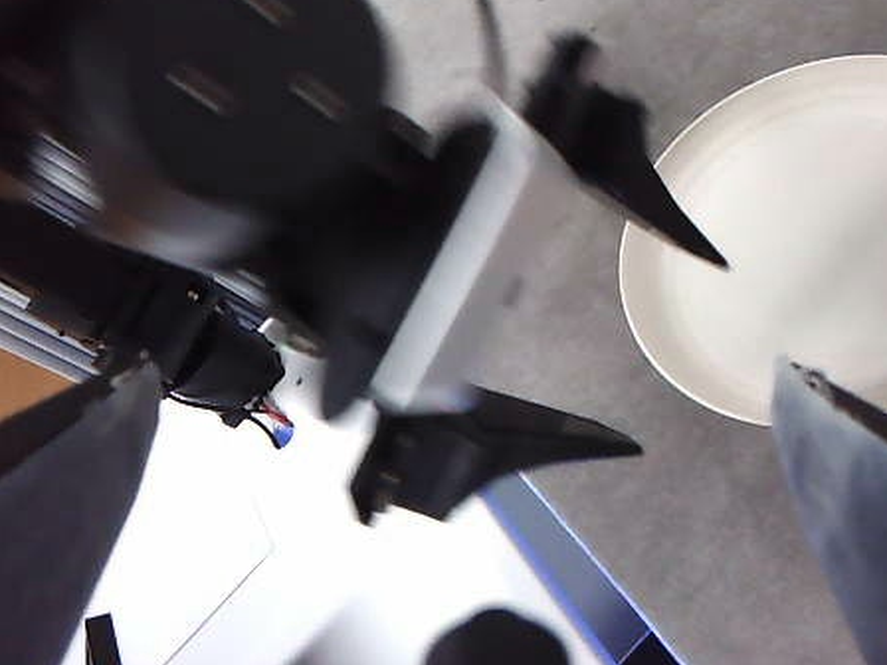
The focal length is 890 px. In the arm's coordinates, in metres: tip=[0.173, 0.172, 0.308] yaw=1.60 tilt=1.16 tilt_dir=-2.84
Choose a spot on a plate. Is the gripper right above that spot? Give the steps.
Plate: at (840, 230)
Spot straight below the gripper: below the picture
Error right in the picture ~ 0.034 m
Error up in the picture ~ 0.211 m
Picture right, in the arm's axes = (cos(yaw), sin(yaw)) = (cos(1.60), sin(1.60)) = (-0.029, 1.000)
Picture up, in the arm's axes = (-sin(yaw), cos(yaw)) = (-1.000, -0.029)
Move = error right * picture right + error up * picture up = 0.034 * (-0.029, 1.000) + 0.211 * (-1.000, -0.029) = (-0.212, 0.028) m
New position = tip + move = (0.173, 0.172) + (-0.212, 0.028) = (-0.039, 0.200) m
Distance to move = sqrt((-0.212)**2 + 0.028**2) = 0.214 m
Lined up (within 0.02 m)? 0.214 >= 0.02, so no
